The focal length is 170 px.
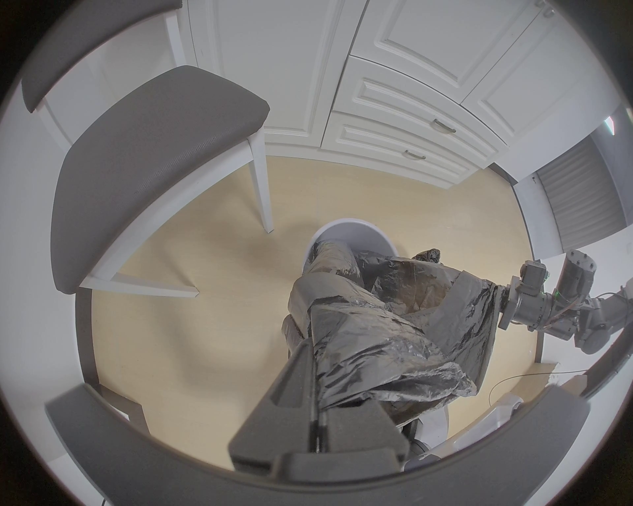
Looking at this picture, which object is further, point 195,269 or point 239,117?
point 195,269

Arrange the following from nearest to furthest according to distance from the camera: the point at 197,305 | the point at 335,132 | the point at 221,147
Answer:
the point at 221,147 → the point at 197,305 → the point at 335,132

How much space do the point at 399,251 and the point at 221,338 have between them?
737 millimetres

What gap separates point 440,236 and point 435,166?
34.3 cm

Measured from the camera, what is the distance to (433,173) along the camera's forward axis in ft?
2.317

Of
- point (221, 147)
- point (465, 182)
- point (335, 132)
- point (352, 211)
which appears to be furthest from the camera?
point (465, 182)

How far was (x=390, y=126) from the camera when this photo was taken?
1.611ft

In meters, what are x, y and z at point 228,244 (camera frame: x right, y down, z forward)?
(-0.301, -0.033, 0.547)

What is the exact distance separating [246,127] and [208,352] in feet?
2.014

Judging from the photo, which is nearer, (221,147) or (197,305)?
(221,147)

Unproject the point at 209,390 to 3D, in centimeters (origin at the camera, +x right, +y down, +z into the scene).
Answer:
(-36.1, 46.0, 41.9)

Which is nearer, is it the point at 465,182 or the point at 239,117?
the point at 239,117

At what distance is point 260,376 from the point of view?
46.6 cm

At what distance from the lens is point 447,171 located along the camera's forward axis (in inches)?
26.63

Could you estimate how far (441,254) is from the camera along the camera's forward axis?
71.5 centimetres

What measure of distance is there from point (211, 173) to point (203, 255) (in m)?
0.410

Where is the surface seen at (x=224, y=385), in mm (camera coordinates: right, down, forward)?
(-306, 437, 434)

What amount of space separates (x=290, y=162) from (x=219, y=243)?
442mm

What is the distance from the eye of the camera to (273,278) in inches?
21.66

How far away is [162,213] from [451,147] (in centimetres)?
92.0

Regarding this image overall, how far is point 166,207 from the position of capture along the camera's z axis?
7.23 inches

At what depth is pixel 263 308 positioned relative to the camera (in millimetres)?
522

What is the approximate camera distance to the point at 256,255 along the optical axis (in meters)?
0.557
